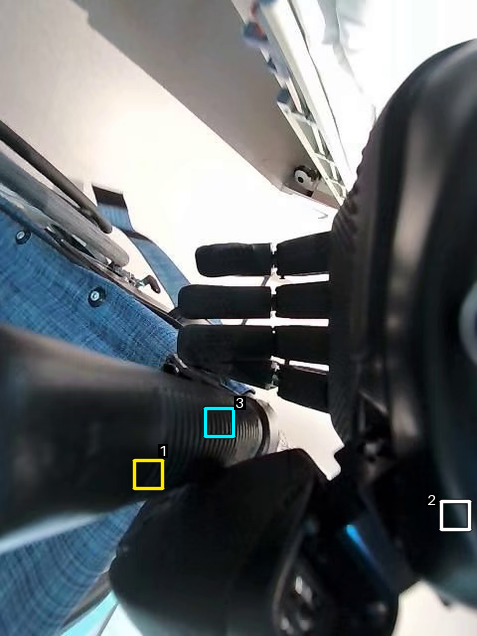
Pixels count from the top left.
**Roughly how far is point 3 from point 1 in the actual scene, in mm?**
Approximately 35 mm

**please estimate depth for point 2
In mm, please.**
Approximately 44 mm

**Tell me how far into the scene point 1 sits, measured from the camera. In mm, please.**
Approximately 68 mm

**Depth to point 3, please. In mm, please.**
Approximately 100 mm

